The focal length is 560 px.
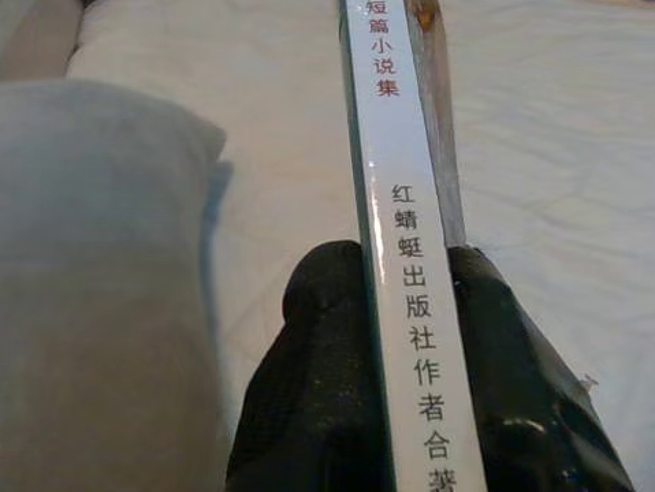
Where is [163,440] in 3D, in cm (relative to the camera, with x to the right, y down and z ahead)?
(-7.1, 8.5, 24.7)

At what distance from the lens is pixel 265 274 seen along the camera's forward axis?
0.43 metres

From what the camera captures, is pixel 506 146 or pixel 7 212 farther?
pixel 506 146

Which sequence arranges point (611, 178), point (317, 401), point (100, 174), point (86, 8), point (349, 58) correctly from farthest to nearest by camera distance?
point (86, 8), point (611, 178), point (100, 174), point (349, 58), point (317, 401)

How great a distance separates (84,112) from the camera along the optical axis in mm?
391

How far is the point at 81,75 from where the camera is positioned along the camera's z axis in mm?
829

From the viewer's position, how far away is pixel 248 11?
935 mm

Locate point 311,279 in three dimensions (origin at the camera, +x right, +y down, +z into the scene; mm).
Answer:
(-2, 5, 80)

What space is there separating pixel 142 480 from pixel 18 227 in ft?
0.46

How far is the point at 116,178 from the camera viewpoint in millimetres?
350

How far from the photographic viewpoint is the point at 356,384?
2.46 inches

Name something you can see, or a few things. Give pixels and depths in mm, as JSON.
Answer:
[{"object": "pillow", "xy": [45, 309], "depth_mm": 254}, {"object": "mattress", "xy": [620, 201], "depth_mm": 452}]

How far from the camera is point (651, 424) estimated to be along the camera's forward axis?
12.62 inches

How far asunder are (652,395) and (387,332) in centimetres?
33.6

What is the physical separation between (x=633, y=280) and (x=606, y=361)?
7.7cm

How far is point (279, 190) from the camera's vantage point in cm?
52.3

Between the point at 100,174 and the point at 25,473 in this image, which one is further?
the point at 100,174
